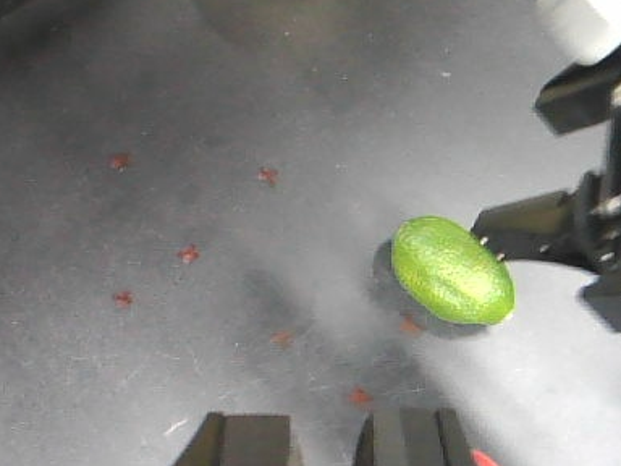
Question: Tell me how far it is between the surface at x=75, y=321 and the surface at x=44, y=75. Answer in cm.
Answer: 17.0 cm or so.

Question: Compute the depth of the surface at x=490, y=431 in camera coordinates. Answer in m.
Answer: Looks like 0.476 m.

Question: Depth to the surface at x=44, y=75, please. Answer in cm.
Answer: Roughly 53.6 cm.

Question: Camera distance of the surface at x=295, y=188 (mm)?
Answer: 521 mm, roughly.

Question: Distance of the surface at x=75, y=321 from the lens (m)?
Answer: Looks like 0.479 m.

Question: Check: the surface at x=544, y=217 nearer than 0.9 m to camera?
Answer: Yes.

